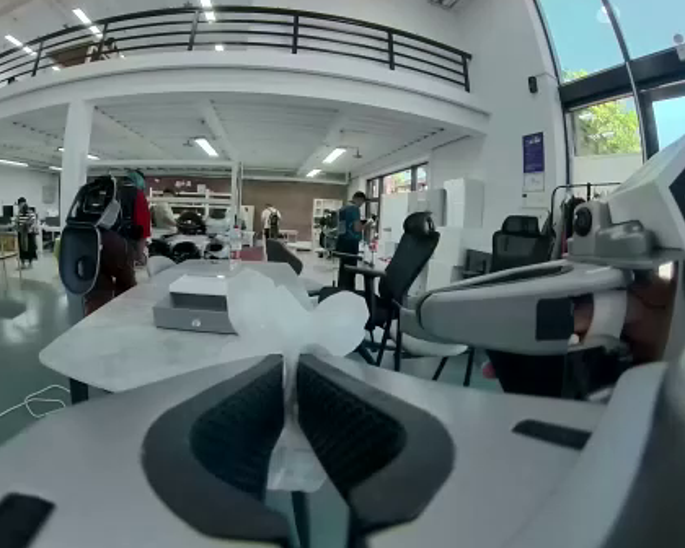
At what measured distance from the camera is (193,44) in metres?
1.829

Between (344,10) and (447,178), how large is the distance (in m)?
2.932

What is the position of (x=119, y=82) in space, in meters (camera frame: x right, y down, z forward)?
(-2.449, -2.164, 1.540)

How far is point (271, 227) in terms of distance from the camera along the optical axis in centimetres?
525.7

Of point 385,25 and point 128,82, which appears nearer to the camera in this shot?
point 128,82

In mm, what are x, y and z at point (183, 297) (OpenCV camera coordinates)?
(-453, 82, 620)

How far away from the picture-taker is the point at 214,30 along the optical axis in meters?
1.843

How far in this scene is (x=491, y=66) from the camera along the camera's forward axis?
254.0 cm

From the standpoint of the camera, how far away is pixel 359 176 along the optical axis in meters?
5.777

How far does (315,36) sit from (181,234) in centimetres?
295.5

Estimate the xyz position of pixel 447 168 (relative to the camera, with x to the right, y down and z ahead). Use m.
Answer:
(1.785, -1.659, 3.800)

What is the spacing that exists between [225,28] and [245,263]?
309.3 centimetres

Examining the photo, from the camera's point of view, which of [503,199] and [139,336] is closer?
[139,336]

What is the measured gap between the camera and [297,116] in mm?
3246

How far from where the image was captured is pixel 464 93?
2.712 meters

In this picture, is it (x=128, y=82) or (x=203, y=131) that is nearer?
(x=128, y=82)

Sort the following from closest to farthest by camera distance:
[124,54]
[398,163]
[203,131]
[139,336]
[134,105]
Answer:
[139,336] < [124,54] < [134,105] < [203,131] < [398,163]

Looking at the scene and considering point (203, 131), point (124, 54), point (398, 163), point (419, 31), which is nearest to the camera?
point (124, 54)

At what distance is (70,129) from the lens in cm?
139.8

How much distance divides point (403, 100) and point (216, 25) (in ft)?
8.405

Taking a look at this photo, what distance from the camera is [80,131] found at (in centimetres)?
148.1

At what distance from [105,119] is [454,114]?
204.91 inches

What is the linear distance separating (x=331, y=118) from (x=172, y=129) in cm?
286.2
